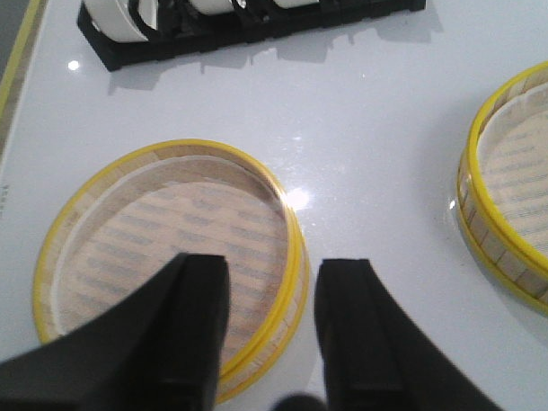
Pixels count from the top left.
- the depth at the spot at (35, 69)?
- 59.6 centimetres
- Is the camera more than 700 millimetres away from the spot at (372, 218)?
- no
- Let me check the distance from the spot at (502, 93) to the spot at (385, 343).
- 34.6 centimetres
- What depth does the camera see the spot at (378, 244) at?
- 39.4 centimetres
